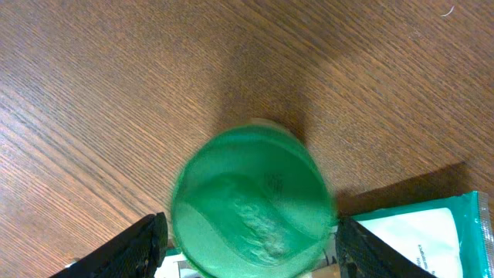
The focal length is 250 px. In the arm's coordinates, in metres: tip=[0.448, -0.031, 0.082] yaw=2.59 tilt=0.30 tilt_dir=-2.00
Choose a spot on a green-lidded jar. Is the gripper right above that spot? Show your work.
Green-lidded jar: pixel (251, 204)
Where the gripper would land: (244, 227)
Error right in the picture ≈ 0.002 m
Error up in the picture ≈ 0.010 m
Picture right, in the arm's axes = (cos(yaw), sin(yaw)) = (cos(2.59), sin(2.59)) = (-0.852, 0.524)
Picture up, in the arm's axes = (-sin(yaw), cos(yaw)) = (-0.524, -0.852)
Move = error right · picture right + error up · picture up = 0.002 · (-0.852, 0.524) + 0.010 · (-0.524, -0.852) = (-0.007, -0.007) m
New position = tip + move = (0.448, -0.031) + (-0.007, -0.007) = (0.441, -0.038) m
Distance to move = √((-0.007)² + (-0.007)²) = 0.010 m
Lined up (within 0.02 m)? 0.010 < 0.02, so yes
